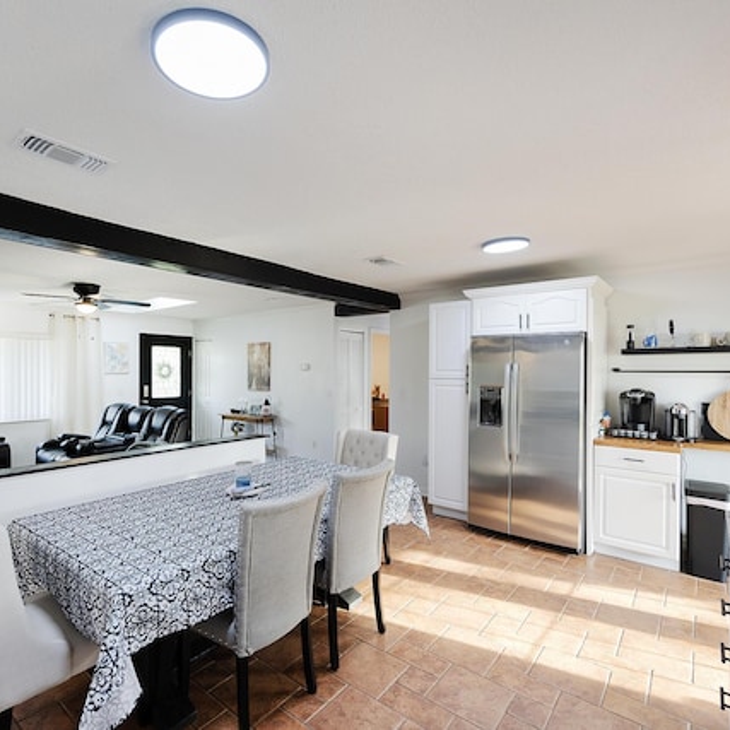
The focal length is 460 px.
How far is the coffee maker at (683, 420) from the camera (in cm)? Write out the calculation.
Edge pixels: (681, 402), (681, 441)
Real span ≈ 29.8 cm
Span in pixels = 441 - 402 = 39 px
Distance from the camera = focal length * real span / span in pixels = 460 * 29.8 / 39 = 351.5 cm
